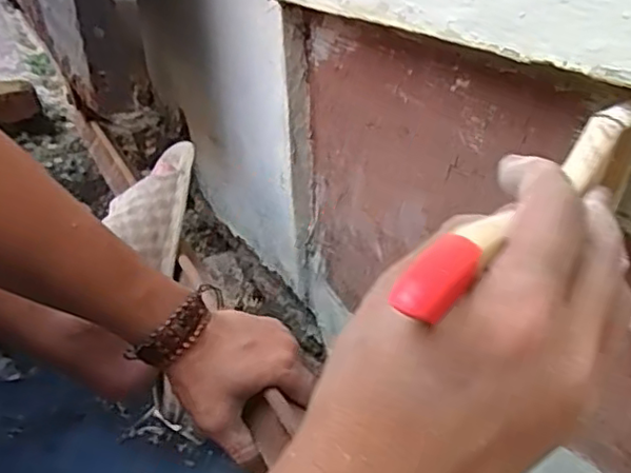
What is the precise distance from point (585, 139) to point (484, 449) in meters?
0.126

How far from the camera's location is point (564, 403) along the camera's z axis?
156 mm

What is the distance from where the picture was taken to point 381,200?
51.5 centimetres

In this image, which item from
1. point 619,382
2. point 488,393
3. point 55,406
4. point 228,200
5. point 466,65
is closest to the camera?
point 488,393

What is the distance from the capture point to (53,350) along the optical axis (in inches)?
21.62

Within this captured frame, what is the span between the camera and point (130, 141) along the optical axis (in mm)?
1111

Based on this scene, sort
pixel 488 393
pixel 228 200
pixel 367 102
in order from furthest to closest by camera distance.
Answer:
pixel 228 200 > pixel 367 102 > pixel 488 393

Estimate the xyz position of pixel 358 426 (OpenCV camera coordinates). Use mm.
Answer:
(12, 51, 164)

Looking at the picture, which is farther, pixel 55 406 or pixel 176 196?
pixel 55 406

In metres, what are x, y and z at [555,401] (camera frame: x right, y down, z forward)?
(0.063, 0.044, 0.154)

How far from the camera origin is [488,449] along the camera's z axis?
15.7cm

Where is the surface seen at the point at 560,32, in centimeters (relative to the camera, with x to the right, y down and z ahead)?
(10.3, -8.5, 25.7)

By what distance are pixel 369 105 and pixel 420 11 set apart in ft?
0.526

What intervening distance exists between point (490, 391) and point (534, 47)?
178 mm

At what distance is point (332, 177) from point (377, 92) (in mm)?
123

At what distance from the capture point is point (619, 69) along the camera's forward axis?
23.1 centimetres

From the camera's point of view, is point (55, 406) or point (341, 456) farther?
point (55, 406)

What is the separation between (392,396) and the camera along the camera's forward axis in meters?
0.161

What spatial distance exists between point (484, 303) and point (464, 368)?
0.057ft

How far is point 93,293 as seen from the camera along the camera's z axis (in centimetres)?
39.9

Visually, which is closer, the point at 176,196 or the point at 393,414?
the point at 393,414

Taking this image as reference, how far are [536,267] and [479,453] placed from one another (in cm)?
5.2

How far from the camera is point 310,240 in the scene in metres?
0.660
